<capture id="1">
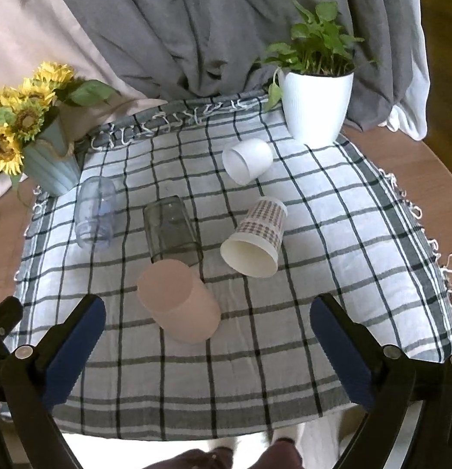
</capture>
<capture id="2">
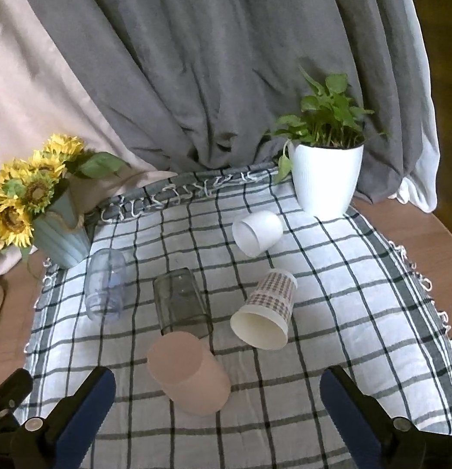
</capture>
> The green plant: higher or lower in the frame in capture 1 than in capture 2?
Higher.
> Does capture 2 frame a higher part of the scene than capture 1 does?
Yes.
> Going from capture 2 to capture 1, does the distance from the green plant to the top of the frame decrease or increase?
Decrease.
